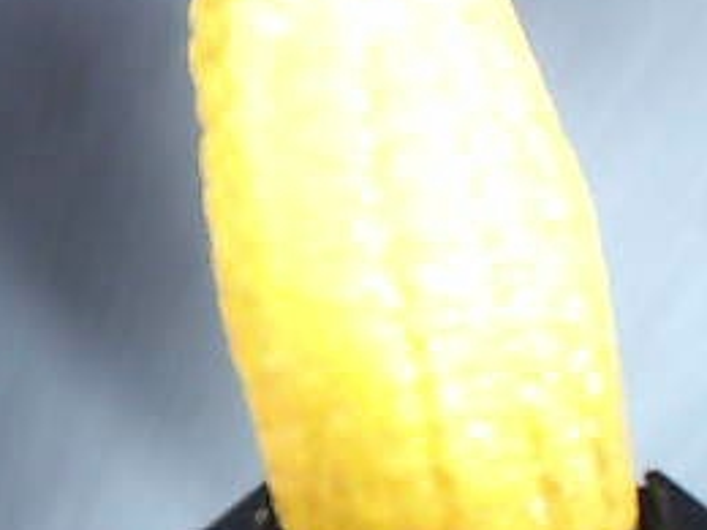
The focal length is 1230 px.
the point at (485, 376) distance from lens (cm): 10.5
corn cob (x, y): (406, 400)
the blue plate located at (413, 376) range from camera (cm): Can't see any blue plate.
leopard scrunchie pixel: No leopard scrunchie in view.
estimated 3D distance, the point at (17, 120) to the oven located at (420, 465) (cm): Not in this picture.
